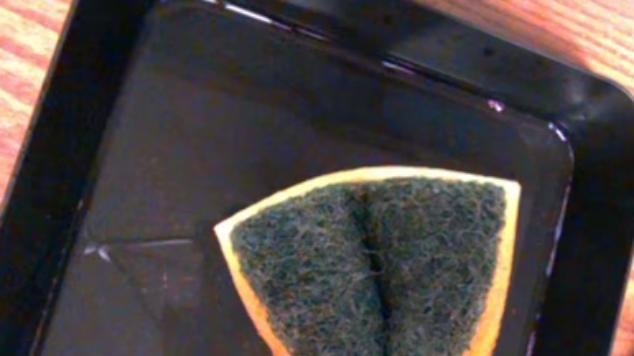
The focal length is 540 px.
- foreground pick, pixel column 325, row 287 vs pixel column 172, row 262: Pixel column 325, row 287.
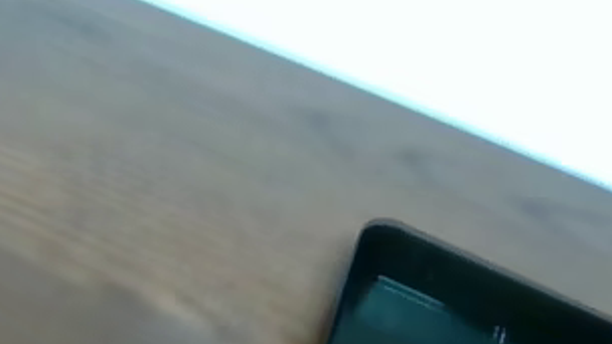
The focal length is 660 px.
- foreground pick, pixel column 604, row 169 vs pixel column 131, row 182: Pixel column 131, row 182.
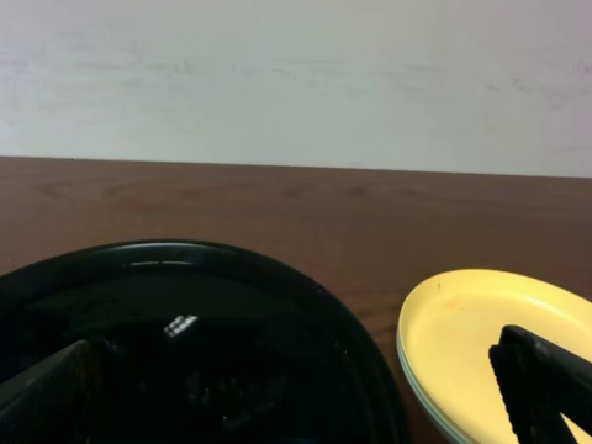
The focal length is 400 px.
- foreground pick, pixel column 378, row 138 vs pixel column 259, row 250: Pixel column 259, row 250.
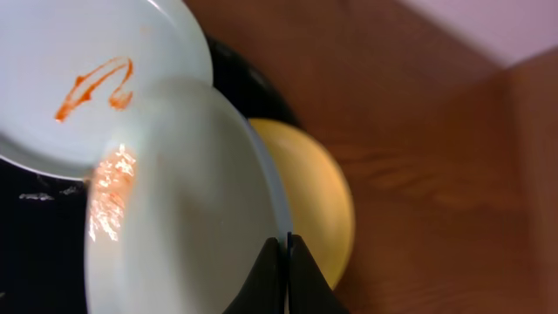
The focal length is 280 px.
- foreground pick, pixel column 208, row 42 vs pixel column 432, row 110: Pixel column 208, row 42.
